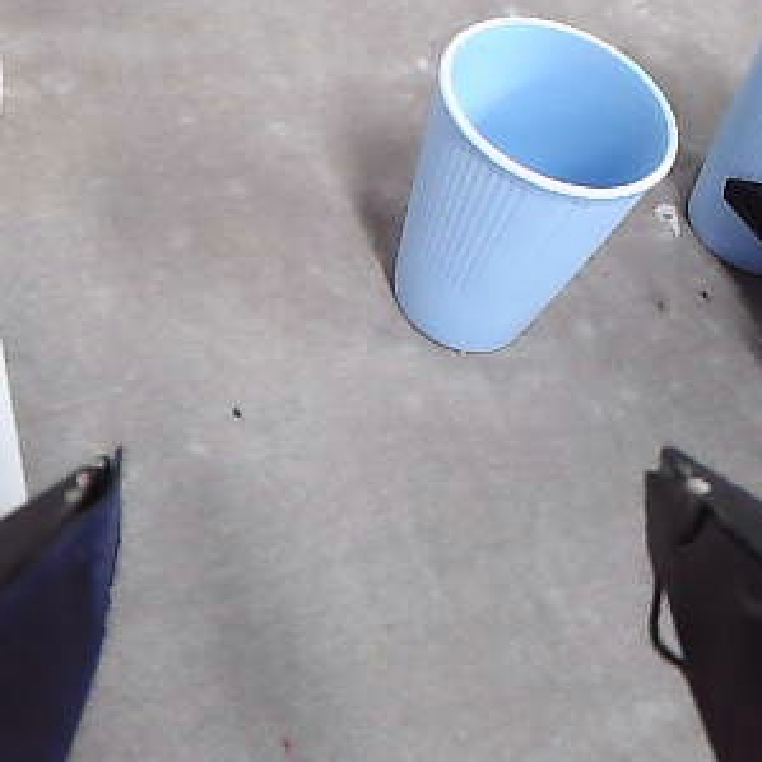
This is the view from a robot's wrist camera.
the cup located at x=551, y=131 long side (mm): 117
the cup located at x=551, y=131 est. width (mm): 71
